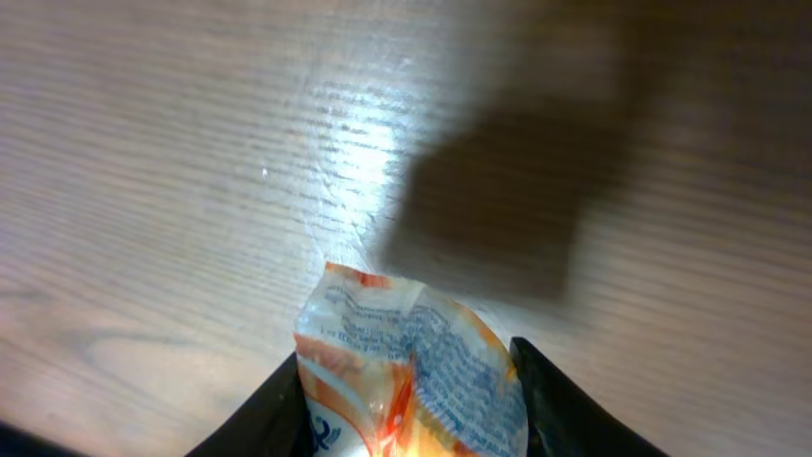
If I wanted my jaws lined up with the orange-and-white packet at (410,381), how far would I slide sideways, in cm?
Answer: right 0.2
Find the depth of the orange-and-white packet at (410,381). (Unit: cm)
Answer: 7.3
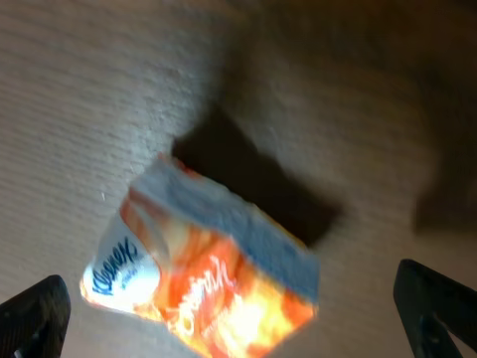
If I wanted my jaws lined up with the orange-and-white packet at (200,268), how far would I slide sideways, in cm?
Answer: left 0.7
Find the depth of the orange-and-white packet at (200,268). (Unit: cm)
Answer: 9.6
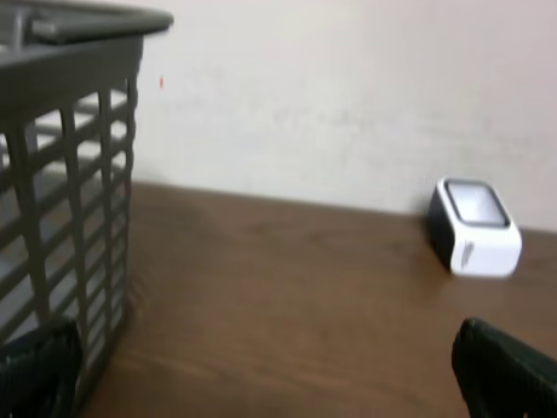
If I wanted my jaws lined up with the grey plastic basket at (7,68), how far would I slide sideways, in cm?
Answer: left 8.9
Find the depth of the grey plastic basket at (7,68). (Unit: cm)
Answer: 13.6
